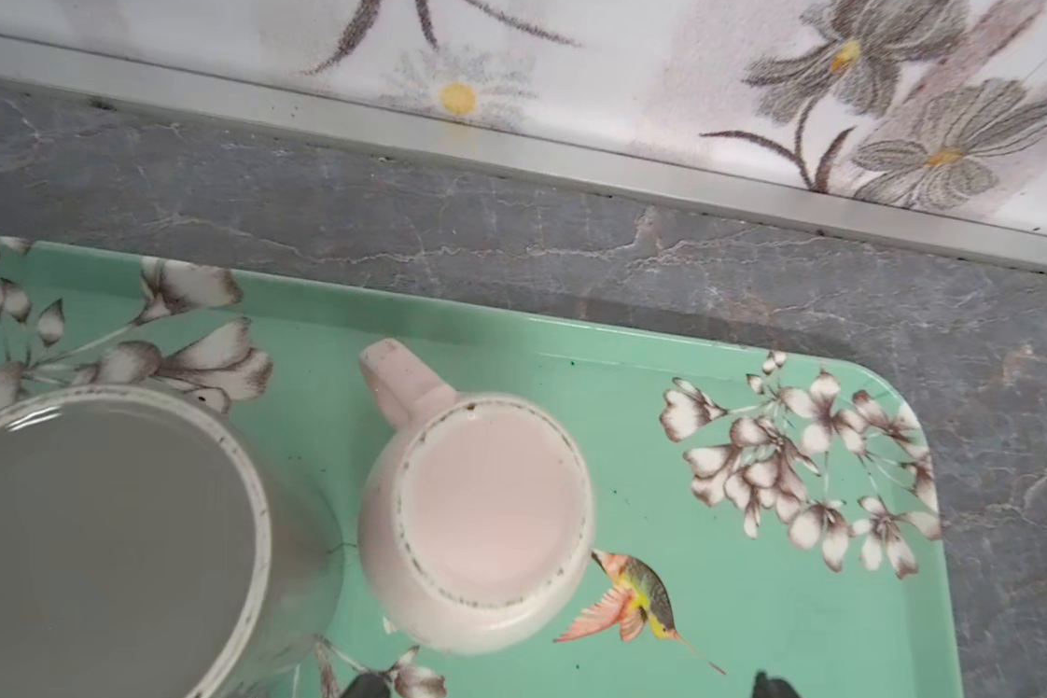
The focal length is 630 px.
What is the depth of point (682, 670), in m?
0.263
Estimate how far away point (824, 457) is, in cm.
31.1
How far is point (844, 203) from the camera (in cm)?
39.3
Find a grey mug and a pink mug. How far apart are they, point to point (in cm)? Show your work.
Grey mug: at (59, 579), depth ≈ 12.8 cm
Pink mug: at (476, 515), depth ≈ 16.2 cm
Difference in the image plane ≈ 8.1 cm
Depth difference = 16.2 − 12.8 = 3.4 cm
Straight-line distance = √(difference in the image plane² + depth difference²) = √(8.1² + 3.4²) = 8.8 cm
